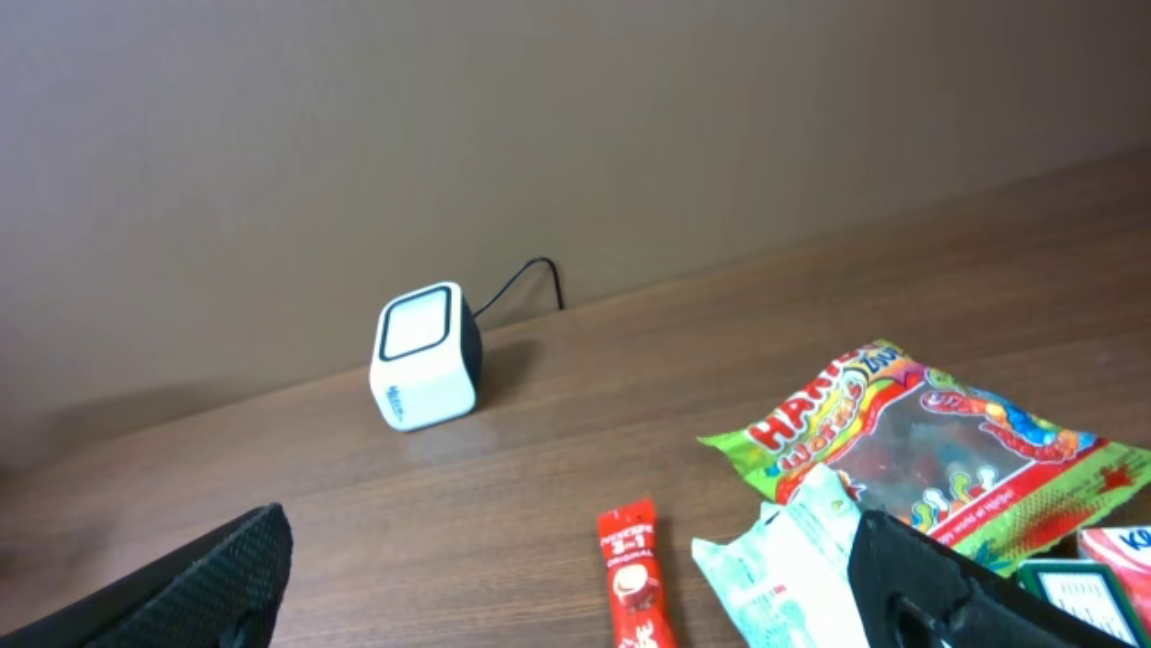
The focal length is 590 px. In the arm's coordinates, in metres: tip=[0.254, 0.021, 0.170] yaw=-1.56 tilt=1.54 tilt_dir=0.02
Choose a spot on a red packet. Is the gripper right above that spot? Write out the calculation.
Red packet: at (624, 522)
Where the gripper would land: below the image
Error right in the image ≈ -0.029 m
Error up in the image ≈ 0.173 m
Image right, in the arm's axes = (cos(yaw), sin(yaw)) = (cos(-1.56), sin(-1.56)) = (0.011, -1.000)
Image up, in the arm's axes = (-sin(yaw), cos(yaw)) = (1.000, 0.011)
Move = error right × image right + error up × image up = -0.029 × (0.011, -1.000) + 0.173 × (1.000, 0.011) = (0.173, 0.031) m
Target = tip + move = (0.254, 0.021) + (0.173, 0.031) = (0.427, 0.052) m
Distance to move = √(0.173² + 0.031²) = 0.176 m
Lined up (within 0.02 m)? 0.176 ≥ 0.02, so no
